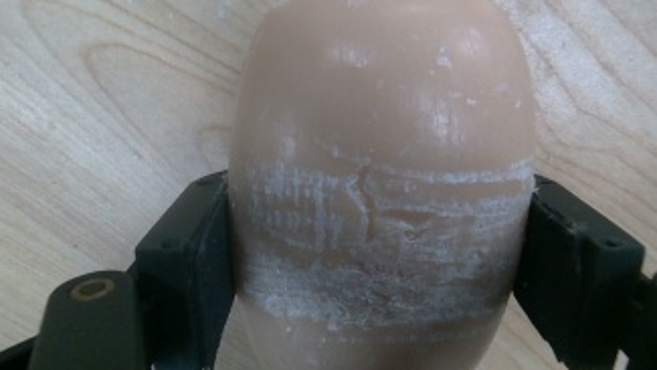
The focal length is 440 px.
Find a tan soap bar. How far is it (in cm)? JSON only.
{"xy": [383, 178], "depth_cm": 6.7}
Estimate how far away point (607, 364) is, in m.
0.074
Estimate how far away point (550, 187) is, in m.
0.100
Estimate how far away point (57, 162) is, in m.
0.107
